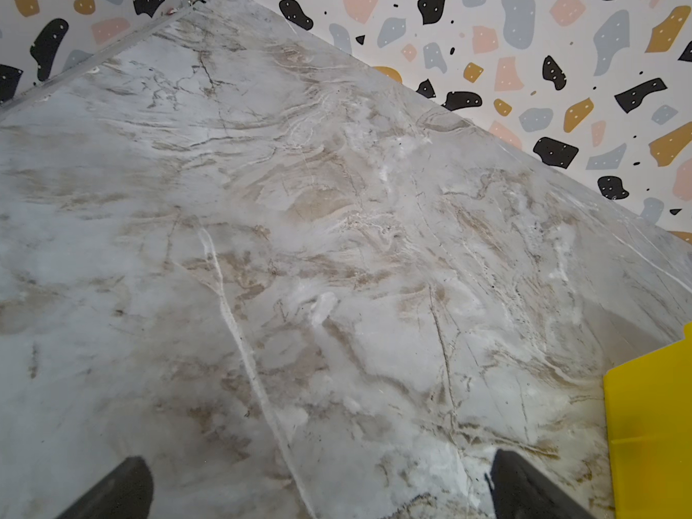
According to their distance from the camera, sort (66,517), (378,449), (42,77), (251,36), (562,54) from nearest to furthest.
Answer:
(66,517) < (378,449) < (42,77) < (251,36) < (562,54)

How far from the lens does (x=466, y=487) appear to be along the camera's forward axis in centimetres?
20.4

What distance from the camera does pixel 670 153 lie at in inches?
18.94

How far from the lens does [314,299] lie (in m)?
0.234

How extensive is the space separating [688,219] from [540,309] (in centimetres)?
39.4

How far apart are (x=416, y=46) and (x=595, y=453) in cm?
44.3

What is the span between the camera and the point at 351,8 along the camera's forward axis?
1.461 ft

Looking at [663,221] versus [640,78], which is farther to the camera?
[663,221]

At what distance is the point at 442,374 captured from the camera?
0.240 meters

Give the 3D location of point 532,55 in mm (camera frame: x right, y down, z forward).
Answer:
(222, -228, 442)

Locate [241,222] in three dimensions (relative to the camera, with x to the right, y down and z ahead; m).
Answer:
(-0.076, -0.025, 0.247)

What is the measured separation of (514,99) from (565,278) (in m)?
0.247

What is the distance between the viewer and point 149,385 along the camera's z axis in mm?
170

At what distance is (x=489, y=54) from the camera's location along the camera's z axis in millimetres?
450

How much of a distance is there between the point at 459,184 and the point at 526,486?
12.88 inches

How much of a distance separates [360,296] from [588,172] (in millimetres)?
449

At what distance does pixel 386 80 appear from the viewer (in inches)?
17.56

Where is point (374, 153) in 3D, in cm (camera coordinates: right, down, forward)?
(2.6, -9.7, 35.0)

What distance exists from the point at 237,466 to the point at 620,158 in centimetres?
58.1

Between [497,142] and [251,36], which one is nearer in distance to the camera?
[251,36]

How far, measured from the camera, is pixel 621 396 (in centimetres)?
26.6

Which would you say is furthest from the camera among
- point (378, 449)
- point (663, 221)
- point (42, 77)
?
point (663, 221)

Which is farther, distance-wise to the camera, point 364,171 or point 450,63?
point 450,63
